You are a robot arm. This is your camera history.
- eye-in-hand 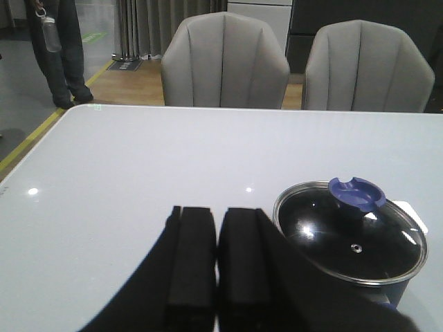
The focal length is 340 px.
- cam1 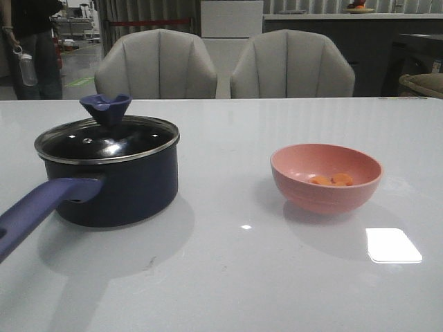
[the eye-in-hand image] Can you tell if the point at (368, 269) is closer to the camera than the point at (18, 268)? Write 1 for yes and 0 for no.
1

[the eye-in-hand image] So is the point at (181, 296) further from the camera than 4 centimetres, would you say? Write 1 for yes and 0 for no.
1

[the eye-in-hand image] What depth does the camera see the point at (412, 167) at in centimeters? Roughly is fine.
Depth: 70 centimetres.

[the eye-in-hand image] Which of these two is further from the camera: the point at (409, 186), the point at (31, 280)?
The point at (409, 186) is further away.

